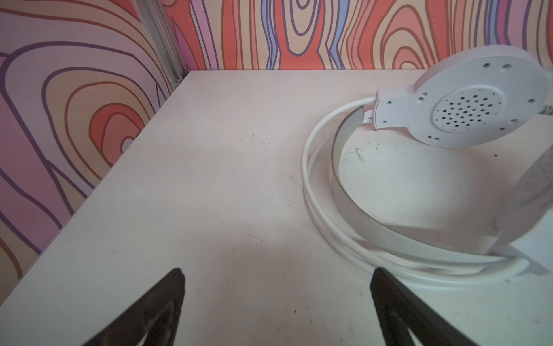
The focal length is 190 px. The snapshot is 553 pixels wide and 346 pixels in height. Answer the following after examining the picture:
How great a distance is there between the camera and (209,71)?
0.396 m

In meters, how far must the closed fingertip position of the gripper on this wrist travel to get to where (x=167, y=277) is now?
0.052

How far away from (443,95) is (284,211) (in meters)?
0.188

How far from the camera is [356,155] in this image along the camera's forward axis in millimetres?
233

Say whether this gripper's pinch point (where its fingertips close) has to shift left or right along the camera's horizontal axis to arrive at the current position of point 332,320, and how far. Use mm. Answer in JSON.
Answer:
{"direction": "right", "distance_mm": 40}

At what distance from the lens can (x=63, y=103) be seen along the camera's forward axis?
24.8 centimetres

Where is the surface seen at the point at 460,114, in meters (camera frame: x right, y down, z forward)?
(0.182, -0.052, 0.193)

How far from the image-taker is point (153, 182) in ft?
0.747

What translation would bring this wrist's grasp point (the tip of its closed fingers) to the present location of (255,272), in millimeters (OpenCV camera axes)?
(-18, 29, 67)

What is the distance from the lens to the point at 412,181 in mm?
206

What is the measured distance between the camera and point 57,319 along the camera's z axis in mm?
151

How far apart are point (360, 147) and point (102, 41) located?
40.0cm

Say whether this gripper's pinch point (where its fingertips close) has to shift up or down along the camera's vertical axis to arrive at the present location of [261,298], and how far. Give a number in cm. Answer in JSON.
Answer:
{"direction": "down", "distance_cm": 4.2}

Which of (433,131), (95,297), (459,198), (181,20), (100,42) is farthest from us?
(181,20)

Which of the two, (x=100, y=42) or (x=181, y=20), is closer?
(x=100, y=42)

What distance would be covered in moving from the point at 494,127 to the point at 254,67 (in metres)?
0.391

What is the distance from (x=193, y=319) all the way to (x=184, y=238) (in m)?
0.064

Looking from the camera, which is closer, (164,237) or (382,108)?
(164,237)

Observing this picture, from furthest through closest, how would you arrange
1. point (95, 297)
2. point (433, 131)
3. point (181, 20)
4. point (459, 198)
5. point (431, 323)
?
point (181, 20) > point (433, 131) > point (459, 198) > point (95, 297) > point (431, 323)

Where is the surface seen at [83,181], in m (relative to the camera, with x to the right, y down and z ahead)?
(-0.280, 0.015, 0.277)

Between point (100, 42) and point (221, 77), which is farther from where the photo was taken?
point (221, 77)

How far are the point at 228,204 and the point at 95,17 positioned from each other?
1.083 ft

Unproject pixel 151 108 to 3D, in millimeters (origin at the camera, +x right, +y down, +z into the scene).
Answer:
(-255, -115, 389)

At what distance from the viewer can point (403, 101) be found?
0.205m

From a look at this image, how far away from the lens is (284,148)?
24.8 centimetres

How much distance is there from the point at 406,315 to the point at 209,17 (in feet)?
1.551

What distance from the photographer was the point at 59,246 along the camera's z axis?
0.187m
